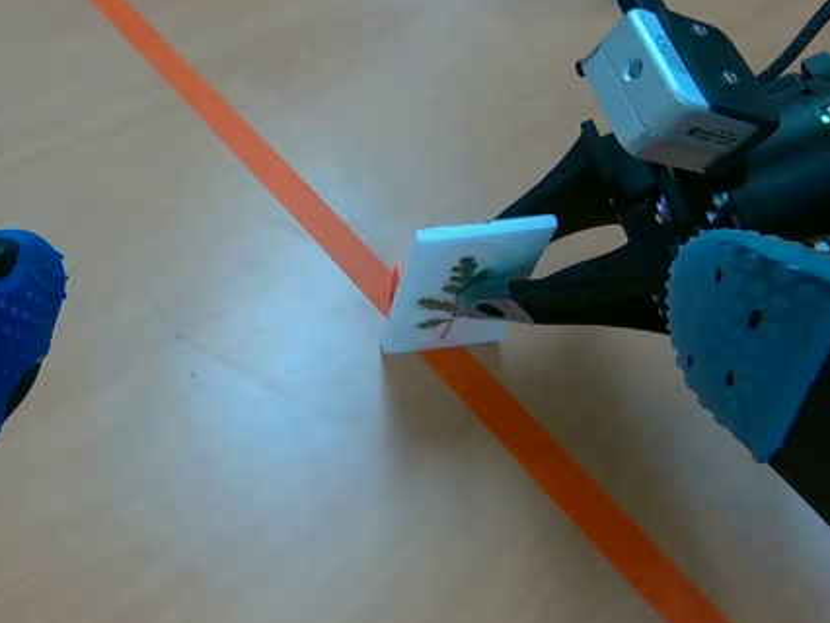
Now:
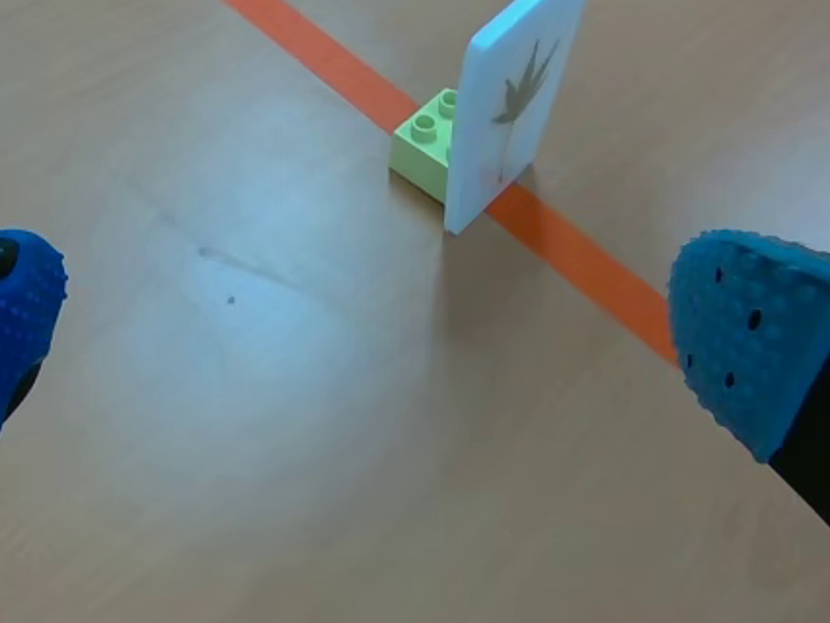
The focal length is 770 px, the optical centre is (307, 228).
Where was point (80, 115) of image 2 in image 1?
[109, 227]
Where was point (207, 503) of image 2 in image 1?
[150, 520]
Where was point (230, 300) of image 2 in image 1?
[193, 375]
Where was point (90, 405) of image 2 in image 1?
[80, 440]
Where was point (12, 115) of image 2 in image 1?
[60, 222]
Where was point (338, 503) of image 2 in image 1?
[244, 532]
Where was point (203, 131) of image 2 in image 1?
[196, 247]
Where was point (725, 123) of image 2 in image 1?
hidden
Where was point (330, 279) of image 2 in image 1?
[269, 368]
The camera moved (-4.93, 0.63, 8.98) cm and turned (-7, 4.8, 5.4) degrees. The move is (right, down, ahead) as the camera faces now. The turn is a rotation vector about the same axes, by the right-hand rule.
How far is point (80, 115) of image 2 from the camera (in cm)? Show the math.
In image 1: (109, 227)
Lens distortion: small
Without the rotation = (109, 227) rotated by (7, -4.8, -5.4) degrees = (33, 154)
Parallax in x = 33 - 80 = -47 px
Pixels from centre = 33 - 307 = -274 px
Depth = (focal length * move right - pixels from centre * move ahead) / parallax = (770 * (-4.93) - (-274) * 8.98) / (-47) = (-3796.1 - (-2460.52)) / (-47) = -1335.58 / (-47) = 28.4 cm
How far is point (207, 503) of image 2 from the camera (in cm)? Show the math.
In image 1: (150, 520)
Lens distortion: small
Without the rotation = (150, 520) rotated by (7, -4.8, -5.4) degrees = (113, 437)
Parallax in x = 113 - 207 = -94 px
Pixels from centre = 113 - 307 = -194 px
Depth = (focal length * move right - pixels from centre * move ahead) / parallax = (770 * (-4.93) - (-194) * 8.98) / (-94) = (-3796.1 - (-1742.12)) / (-94) = -2053.98 / (-94) = 21.9 cm
